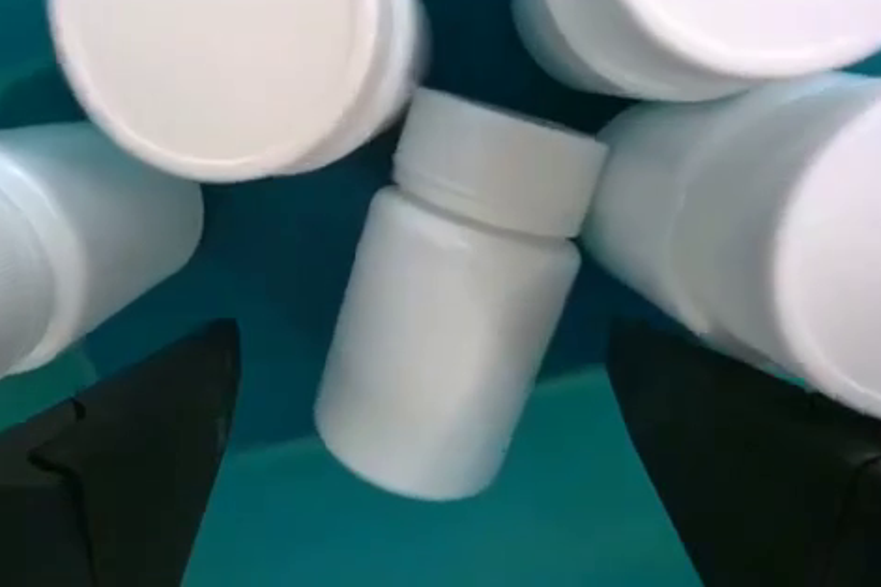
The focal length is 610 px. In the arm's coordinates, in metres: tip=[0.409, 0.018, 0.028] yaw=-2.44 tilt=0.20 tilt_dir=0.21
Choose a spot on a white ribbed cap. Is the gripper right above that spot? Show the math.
White ribbed cap: pixel (494, 165)
Where the gripper would land: (441, 349)
Gap right in the image ≈ 0.008 m
Gap up in the image ≈ 0.035 m
Image right, in the arm's axes = (cos(yaw), sin(yaw)) = (cos(-2.44), sin(-2.44)) = (-0.764, -0.645)
Image up, in the arm's axes = (-sin(yaw), cos(yaw)) = (0.645, -0.764)
Move = gap right * image right + gap up * image up = 0.008 * (-0.764, -0.645) + 0.035 * (0.645, -0.764) = (0.016, -0.032) m
Goal = tip + move = (0.409, 0.018) + (0.016, -0.032) = (0.425, -0.014) m
Length of the move = sqrt(0.016^2 + (-0.032)^2) = 0.036 m
Lined up (within 0.02 m)? 0.036 >= 0.02, so no
